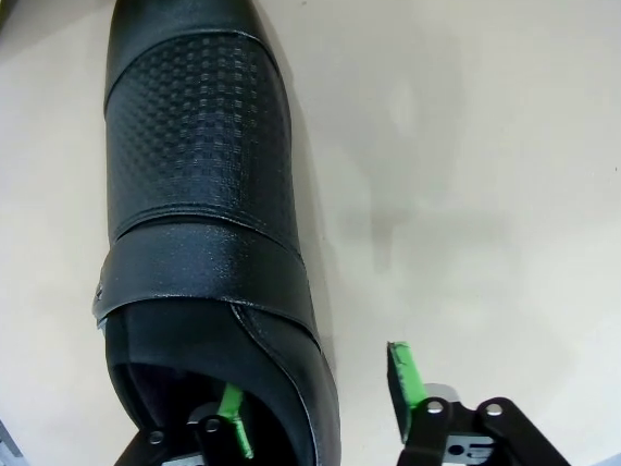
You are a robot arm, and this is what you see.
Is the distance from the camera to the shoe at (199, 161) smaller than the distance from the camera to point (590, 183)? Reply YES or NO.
YES

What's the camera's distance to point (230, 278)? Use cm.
10.6 cm

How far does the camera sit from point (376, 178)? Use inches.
7.1 in

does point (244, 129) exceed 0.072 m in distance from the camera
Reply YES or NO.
YES

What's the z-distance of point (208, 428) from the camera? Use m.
0.090 m

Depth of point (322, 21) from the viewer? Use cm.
16.6 cm

